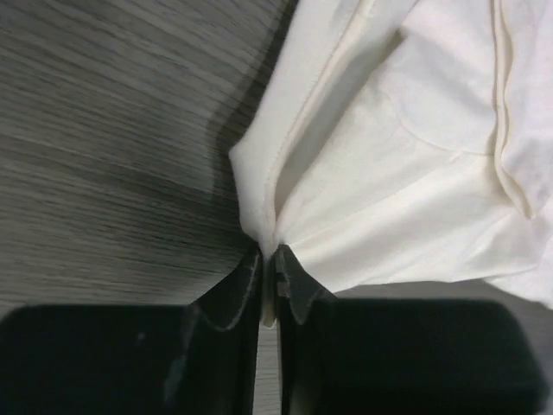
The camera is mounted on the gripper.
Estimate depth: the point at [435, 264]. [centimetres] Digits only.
20.3

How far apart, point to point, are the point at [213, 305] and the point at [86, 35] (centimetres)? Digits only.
8.3

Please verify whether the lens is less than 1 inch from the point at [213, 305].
No.

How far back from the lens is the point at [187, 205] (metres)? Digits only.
0.128

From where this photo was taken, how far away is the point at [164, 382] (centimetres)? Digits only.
2.9

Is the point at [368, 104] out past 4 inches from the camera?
Yes.

